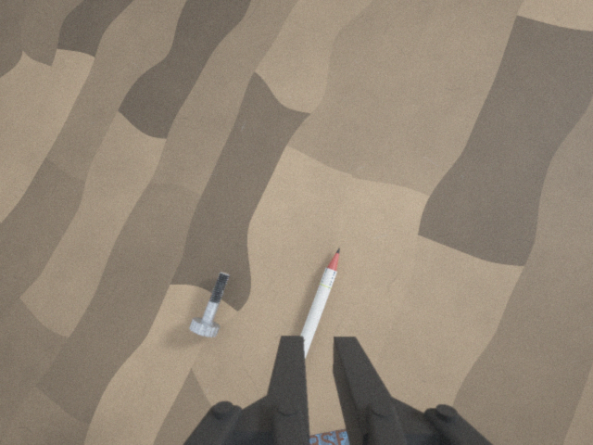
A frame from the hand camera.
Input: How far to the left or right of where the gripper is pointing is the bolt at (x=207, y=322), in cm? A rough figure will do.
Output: It's 7 cm to the left.
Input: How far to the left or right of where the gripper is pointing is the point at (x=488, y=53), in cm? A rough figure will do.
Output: It's 13 cm to the right.
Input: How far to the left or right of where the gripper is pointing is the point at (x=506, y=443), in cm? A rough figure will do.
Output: It's 11 cm to the right.
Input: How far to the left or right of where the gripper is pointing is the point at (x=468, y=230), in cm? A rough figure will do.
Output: It's 10 cm to the right.
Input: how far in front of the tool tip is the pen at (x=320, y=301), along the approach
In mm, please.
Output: That'd be 78 mm.
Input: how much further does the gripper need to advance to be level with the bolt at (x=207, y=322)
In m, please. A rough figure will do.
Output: 0.08 m ahead.
